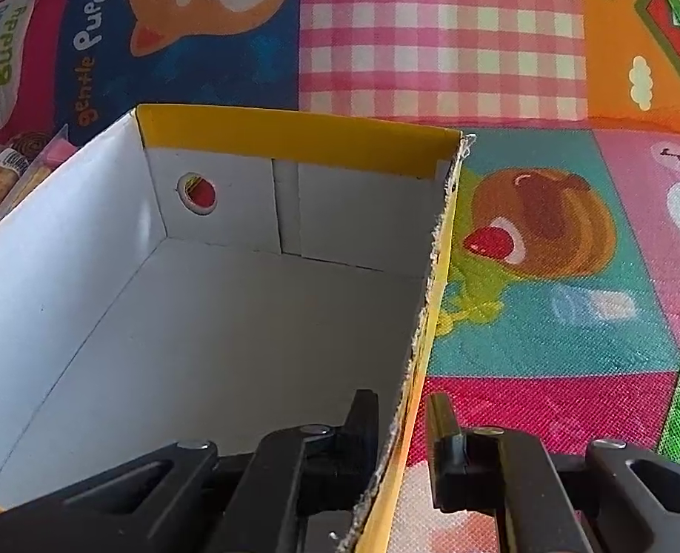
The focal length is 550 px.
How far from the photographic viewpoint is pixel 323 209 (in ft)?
0.75

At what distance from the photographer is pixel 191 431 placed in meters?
0.19

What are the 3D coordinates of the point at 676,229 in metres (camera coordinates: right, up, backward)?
(0.188, 0.027, -0.268)

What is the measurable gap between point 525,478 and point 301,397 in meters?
0.12

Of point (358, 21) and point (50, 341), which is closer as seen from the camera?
point (50, 341)

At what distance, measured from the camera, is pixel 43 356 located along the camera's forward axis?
18.8 centimetres

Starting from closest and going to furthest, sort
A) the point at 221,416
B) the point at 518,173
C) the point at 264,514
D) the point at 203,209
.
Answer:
the point at 264,514, the point at 221,416, the point at 203,209, the point at 518,173

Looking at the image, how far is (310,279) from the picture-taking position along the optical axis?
0.774 ft

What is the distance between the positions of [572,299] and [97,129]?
13.52 inches

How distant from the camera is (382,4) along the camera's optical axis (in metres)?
0.34

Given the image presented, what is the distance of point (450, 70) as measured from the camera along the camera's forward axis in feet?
1.13

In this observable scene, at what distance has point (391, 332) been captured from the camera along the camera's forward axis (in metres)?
0.21

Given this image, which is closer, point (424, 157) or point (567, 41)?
point (424, 157)

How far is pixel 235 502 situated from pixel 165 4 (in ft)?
1.27

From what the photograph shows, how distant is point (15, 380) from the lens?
0.17 meters

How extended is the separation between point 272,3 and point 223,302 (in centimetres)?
23.1

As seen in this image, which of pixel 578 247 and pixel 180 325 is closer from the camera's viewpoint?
pixel 180 325

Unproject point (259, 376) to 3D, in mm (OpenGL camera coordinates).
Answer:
(-30, -37, -201)

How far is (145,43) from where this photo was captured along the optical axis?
362 millimetres

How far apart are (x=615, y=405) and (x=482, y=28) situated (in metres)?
0.26

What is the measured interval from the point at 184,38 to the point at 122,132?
17.8 centimetres

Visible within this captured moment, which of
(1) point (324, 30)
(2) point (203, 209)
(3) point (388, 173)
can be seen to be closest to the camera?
(3) point (388, 173)

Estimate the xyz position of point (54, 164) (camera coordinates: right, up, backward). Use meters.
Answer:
(-0.179, 0.068, -0.307)
